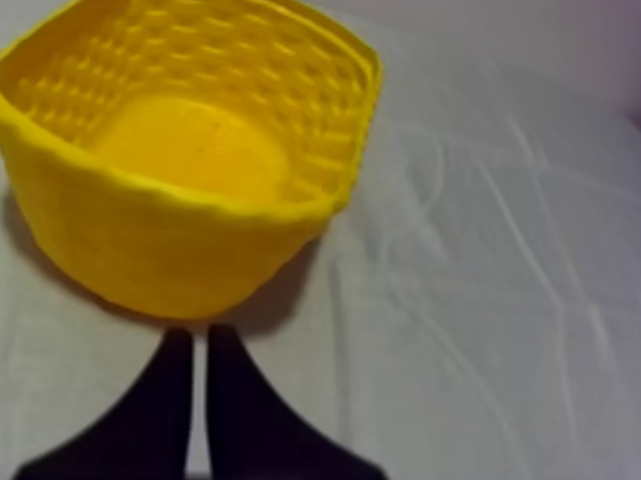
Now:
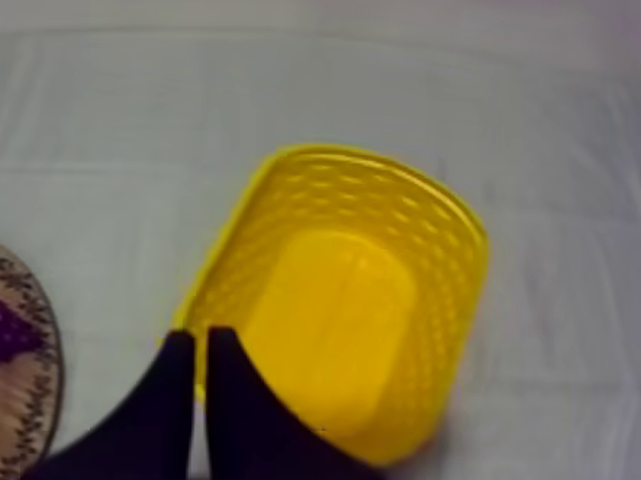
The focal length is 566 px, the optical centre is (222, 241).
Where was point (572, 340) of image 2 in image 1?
[476, 239]
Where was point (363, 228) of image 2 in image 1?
[223, 100]
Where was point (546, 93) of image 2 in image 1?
[414, 50]
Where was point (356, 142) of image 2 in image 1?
hidden
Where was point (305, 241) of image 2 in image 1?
[155, 105]
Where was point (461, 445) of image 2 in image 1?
[365, 332]
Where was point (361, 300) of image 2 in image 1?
[220, 166]
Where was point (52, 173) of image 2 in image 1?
out of view
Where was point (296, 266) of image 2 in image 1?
[143, 124]
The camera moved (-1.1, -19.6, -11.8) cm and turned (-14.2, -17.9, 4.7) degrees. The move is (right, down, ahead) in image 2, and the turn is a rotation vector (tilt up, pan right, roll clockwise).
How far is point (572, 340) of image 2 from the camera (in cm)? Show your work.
Match in image 1: (476, 239)
Lens distortion: too large to triangulate
Depth by eye ≈ 42.1 cm
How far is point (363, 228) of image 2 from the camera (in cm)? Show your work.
Match in image 1: (223, 100)
Lens distortion: small
Corrected for the turn = (223, 100) rotated by (14.2, 17.9, -4.7) degrees = (396, -83)
Disparity in y = -83 - 228 = -311 px
Pixels from centre = -83 - 241 = -324 px
Depth = (focal length · move down - pixels from centre · move ahead) / disparity = (566 · (-19.6) - (-324) · (-11.8)) / (-311) = (-11093.6 - 3823.2) / (-311) = -14916.8 / (-311) = 48.0 cm
